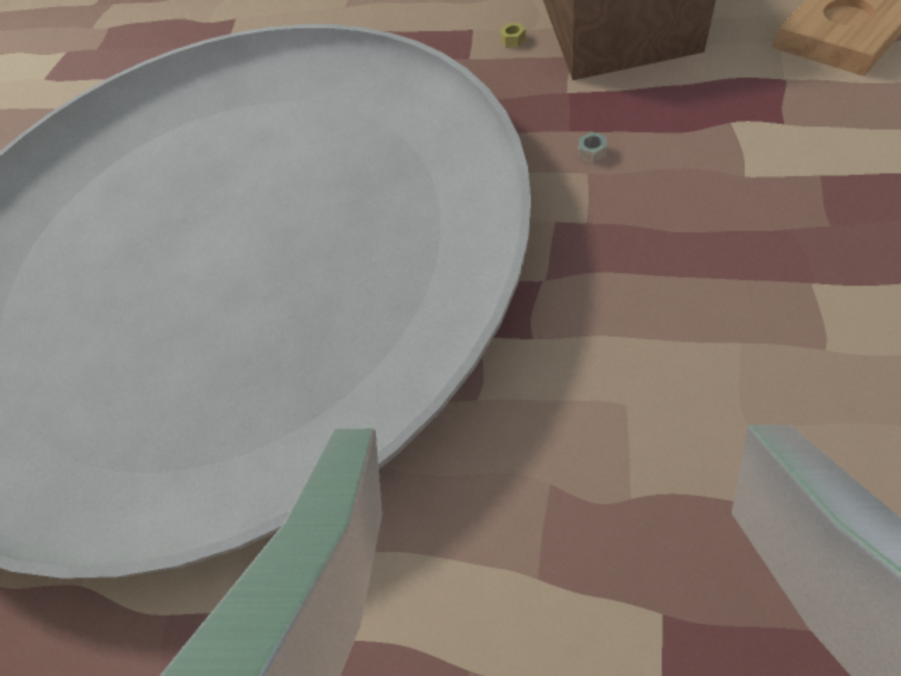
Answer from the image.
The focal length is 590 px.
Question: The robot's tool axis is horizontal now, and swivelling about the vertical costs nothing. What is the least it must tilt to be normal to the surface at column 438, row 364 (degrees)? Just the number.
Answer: 70

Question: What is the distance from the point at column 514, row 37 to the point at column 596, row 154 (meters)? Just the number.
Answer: 0.08

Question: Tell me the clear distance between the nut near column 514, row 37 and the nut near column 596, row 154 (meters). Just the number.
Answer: 0.07

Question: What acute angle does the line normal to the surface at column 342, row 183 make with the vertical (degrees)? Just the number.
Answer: 0

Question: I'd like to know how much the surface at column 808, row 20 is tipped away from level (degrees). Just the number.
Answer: 0

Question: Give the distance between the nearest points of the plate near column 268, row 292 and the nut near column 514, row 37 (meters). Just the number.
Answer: 0.04

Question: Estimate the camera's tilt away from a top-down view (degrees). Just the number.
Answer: 32

